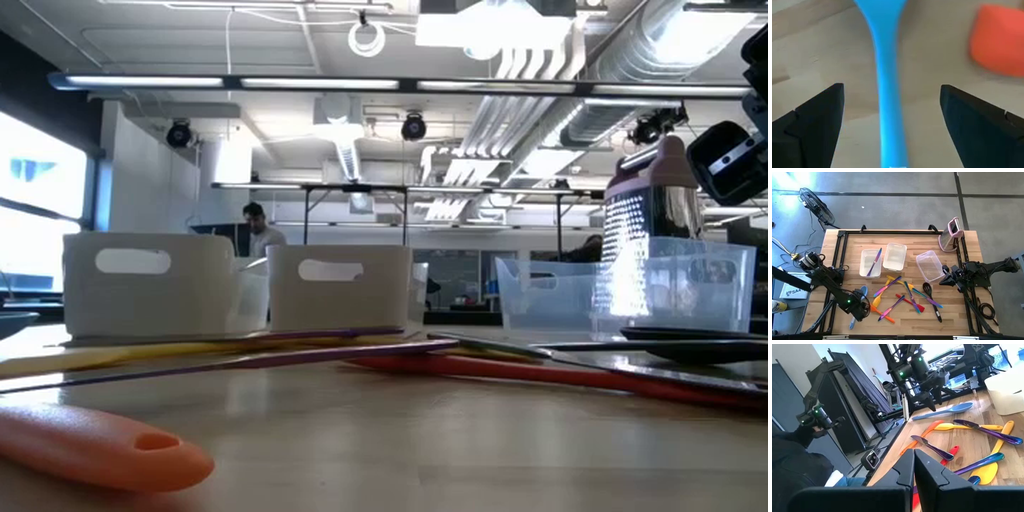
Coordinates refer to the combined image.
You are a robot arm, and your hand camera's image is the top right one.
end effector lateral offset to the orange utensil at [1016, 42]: right by 8 centimeters
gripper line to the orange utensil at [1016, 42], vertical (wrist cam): up by 2 centimeters
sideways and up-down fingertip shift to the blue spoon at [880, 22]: left by 1 centimeter, then up by 3 centimeters
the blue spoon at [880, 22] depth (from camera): 12 centimeters
